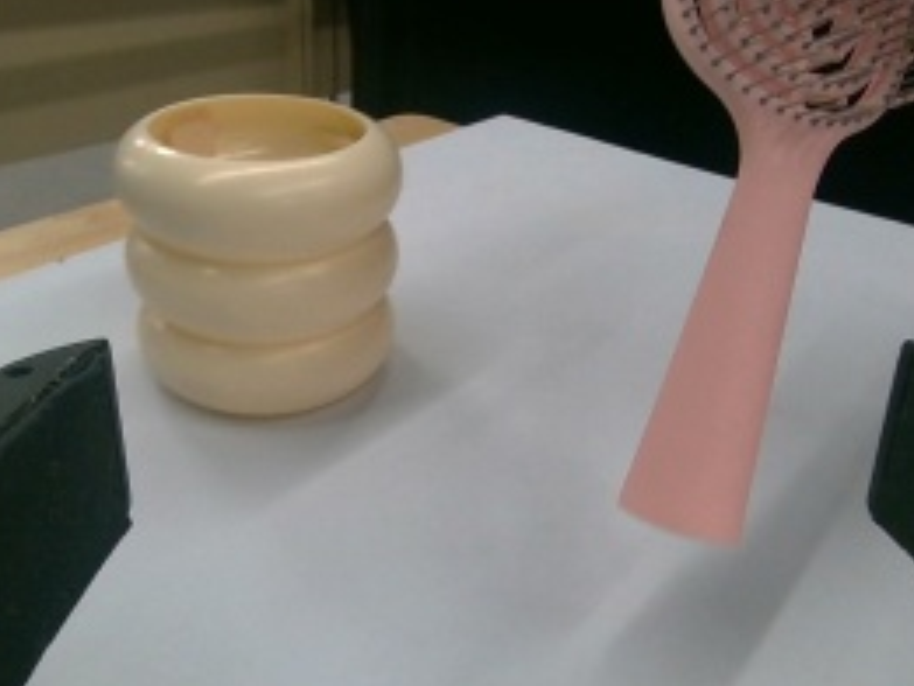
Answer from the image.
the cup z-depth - 25 centimetres
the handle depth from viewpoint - 19 centimetres
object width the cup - 10 centimetres
